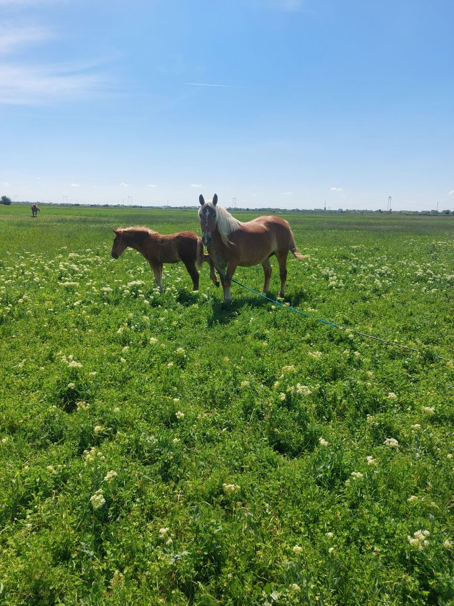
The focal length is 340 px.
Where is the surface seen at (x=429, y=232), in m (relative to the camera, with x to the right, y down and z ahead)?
(27.40, -9.52, 45.56)

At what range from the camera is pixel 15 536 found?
340 centimetres

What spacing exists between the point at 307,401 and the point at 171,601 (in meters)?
3.42

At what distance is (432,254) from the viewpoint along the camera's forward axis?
21.7 meters

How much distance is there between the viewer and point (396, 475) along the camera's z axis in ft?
13.2

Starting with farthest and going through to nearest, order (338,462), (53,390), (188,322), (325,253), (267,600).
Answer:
(325,253)
(188,322)
(53,390)
(338,462)
(267,600)

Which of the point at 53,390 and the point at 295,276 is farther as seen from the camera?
the point at 295,276

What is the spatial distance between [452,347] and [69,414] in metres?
8.01

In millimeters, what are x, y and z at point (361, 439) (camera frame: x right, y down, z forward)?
(1930, 1956, 4832)

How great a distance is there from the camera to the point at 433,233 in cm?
4356

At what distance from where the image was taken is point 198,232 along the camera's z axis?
33562 millimetres

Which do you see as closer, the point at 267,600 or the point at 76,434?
the point at 267,600

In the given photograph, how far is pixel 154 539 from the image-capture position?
3.38m

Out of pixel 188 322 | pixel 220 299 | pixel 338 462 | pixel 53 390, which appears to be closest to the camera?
pixel 338 462

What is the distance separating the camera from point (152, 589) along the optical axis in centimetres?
298

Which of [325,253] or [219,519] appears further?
[325,253]

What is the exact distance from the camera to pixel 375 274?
15.0m

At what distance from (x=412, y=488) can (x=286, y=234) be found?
941 centimetres

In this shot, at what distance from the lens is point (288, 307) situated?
9789 millimetres

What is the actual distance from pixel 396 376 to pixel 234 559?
14.8 feet

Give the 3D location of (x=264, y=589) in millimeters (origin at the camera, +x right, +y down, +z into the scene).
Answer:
(321, 2439, 2871)

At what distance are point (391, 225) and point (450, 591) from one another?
6862 centimetres

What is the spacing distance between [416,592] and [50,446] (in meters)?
4.45
